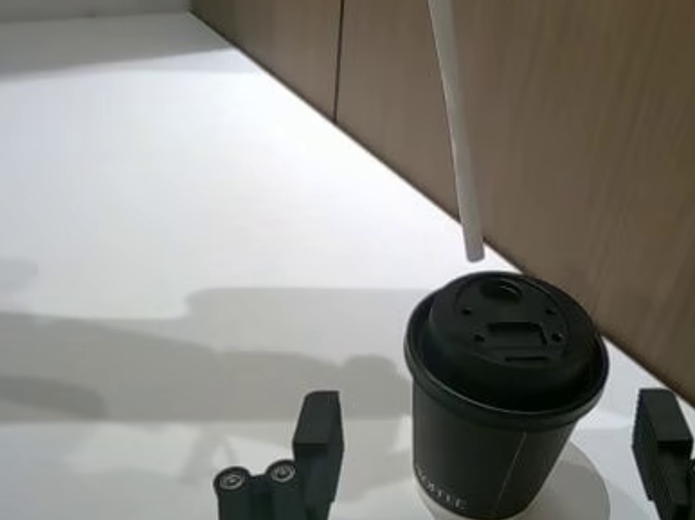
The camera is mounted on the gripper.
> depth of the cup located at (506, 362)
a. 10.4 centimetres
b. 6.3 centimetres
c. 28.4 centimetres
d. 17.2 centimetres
c. 28.4 centimetres
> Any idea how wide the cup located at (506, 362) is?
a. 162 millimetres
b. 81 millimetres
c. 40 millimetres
b. 81 millimetres
